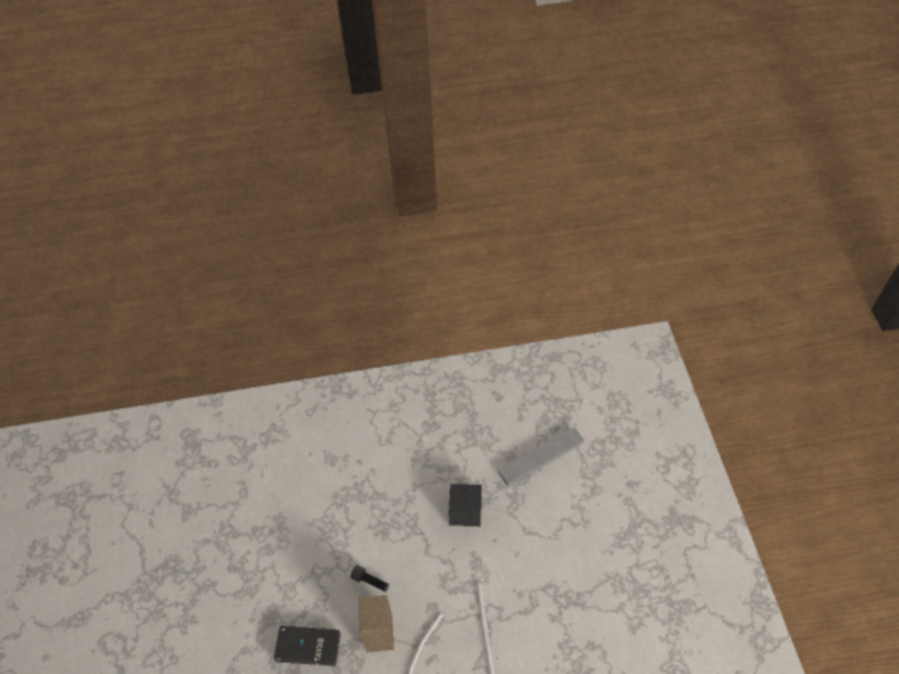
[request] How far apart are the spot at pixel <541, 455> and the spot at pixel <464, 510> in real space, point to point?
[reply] 137 millimeters
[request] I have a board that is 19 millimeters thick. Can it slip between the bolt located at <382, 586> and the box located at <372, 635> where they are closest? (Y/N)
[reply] Y
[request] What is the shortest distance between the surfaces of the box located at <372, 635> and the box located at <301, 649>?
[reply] 30 millimeters
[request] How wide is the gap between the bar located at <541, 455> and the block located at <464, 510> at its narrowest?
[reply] 36 millimeters
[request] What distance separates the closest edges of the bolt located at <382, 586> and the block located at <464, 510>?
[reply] 106 millimeters
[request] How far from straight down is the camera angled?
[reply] 35 deg
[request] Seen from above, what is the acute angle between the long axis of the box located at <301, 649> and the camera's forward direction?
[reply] 83 deg
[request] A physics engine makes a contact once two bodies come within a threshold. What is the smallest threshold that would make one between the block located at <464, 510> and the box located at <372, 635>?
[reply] 133 millimeters
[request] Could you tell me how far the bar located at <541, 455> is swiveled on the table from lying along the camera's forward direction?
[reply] 61 deg
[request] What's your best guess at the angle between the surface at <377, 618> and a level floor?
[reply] 0 deg
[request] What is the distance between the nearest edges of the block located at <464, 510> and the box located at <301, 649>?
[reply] 185 millimeters
